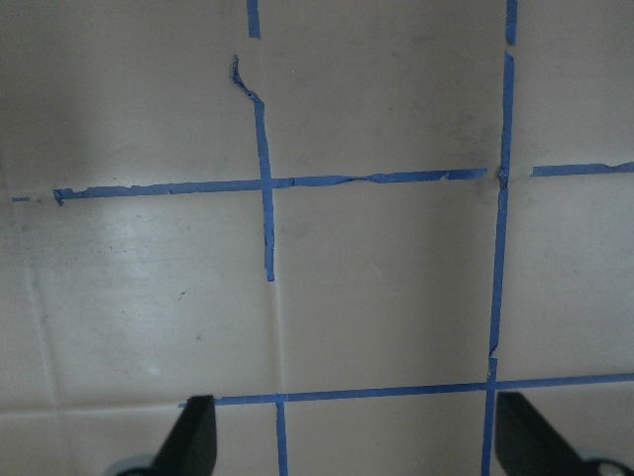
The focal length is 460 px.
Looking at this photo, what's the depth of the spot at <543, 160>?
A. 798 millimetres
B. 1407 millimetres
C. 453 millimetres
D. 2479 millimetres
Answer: C
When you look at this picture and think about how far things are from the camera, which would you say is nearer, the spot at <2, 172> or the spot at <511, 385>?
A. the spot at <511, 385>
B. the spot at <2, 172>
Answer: B
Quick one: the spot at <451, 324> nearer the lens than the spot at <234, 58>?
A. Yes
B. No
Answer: B
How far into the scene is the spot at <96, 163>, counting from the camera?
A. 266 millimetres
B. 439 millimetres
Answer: B
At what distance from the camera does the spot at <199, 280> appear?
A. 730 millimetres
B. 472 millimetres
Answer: B
